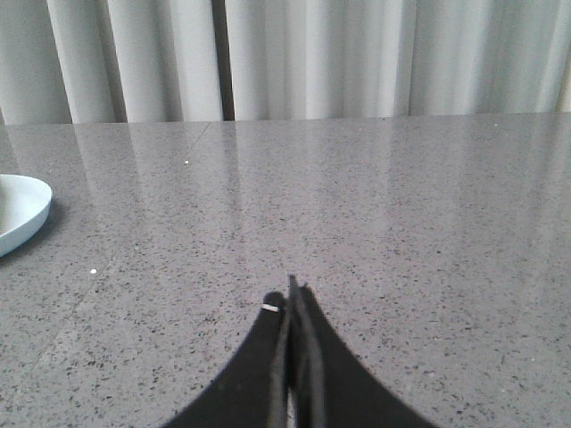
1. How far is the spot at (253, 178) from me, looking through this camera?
46.2 centimetres
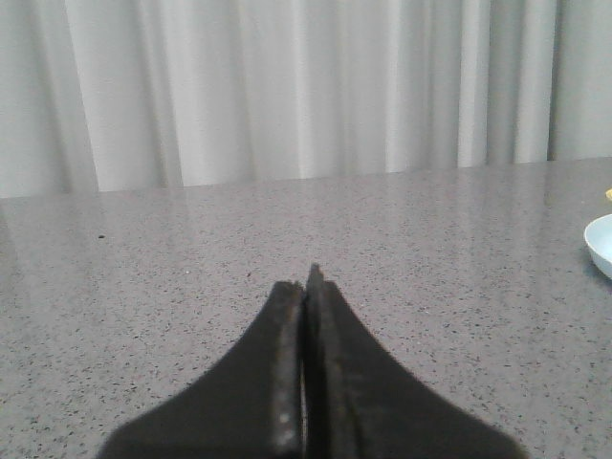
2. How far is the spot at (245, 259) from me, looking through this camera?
43.3 centimetres
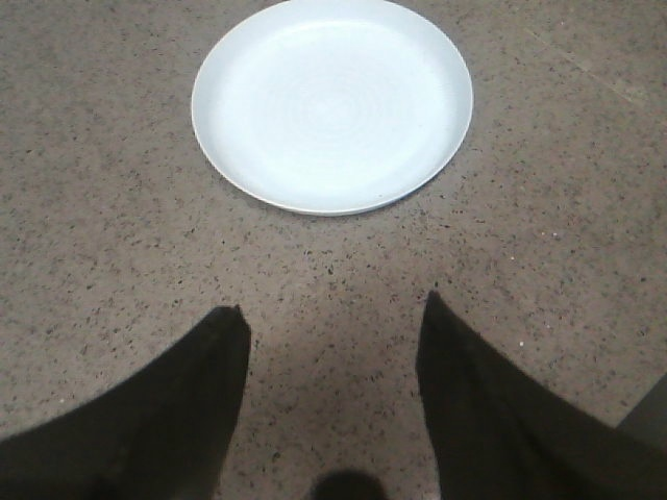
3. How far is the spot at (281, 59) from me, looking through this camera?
36.9 centimetres
